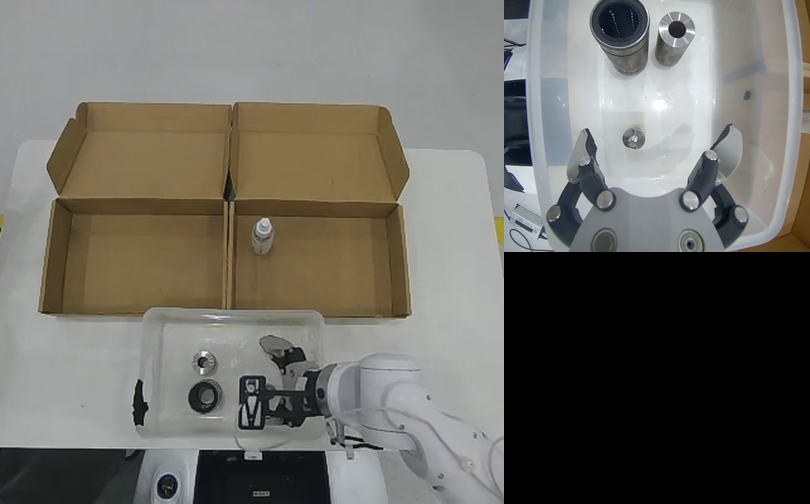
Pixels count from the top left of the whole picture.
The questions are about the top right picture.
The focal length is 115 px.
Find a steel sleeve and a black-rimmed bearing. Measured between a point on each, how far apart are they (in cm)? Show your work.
Steel sleeve: pixel (675, 40), depth ≈ 11.3 cm
Black-rimmed bearing: pixel (619, 35), depth ≈ 13.3 cm
Offset in the image plane ≈ 6.5 cm
Depth offset = 13.3 − 11.3 = 2.0 cm
Total distance = √(offset in the image plane² + depth offset²) = √(6.5² + 2.0²) = 6.8 cm
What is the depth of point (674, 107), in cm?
17.2
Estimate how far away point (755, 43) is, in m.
0.104
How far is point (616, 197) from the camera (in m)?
0.058
